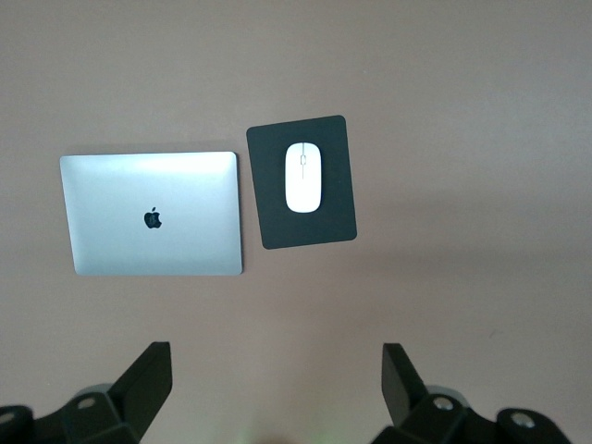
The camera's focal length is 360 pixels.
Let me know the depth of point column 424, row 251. Approximately 61.9 centimeters.
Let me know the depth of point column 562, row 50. Approximately 55.5 centimeters.
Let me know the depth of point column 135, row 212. Approximately 61.6 centimeters.
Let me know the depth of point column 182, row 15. Approximately 56.3 centimeters.
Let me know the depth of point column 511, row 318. Approximately 63.5 centimeters.
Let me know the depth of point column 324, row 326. Approximately 65.1 centimeters.
